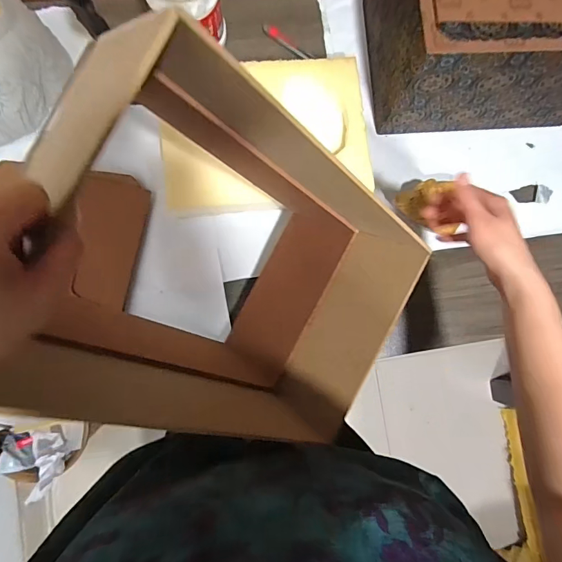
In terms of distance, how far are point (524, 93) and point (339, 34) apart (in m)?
0.34

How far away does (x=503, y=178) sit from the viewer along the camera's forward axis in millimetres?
745

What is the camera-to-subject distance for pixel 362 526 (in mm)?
223

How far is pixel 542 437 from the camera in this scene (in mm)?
360

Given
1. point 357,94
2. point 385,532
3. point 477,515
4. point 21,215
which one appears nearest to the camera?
point 21,215

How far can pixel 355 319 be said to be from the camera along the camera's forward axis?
1.564 feet

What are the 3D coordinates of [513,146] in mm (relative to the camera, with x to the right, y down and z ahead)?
(446, -257, 745)

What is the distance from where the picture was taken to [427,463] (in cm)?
133.0

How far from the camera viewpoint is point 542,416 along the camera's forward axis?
36.1 centimetres

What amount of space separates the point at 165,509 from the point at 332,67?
67.8 centimetres

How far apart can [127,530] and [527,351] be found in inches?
14.31

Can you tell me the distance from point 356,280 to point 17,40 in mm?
580

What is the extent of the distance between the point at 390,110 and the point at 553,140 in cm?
33.3

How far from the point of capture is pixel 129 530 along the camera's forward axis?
0.748 ft

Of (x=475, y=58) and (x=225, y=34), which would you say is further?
(x=225, y=34)

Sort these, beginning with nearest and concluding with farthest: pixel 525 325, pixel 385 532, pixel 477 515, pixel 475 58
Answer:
1. pixel 385 532
2. pixel 525 325
3. pixel 475 58
4. pixel 477 515

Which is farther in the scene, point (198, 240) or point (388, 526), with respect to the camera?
point (198, 240)

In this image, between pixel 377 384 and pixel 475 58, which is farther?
pixel 377 384

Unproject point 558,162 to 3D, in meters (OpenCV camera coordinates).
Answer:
(0.504, -0.215, 0.702)

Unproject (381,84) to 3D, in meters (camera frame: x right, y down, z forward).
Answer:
(0.172, -0.333, 0.668)

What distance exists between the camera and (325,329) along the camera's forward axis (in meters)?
0.50

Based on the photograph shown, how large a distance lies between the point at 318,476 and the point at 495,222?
30.5 cm

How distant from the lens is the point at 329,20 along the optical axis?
73.4 cm
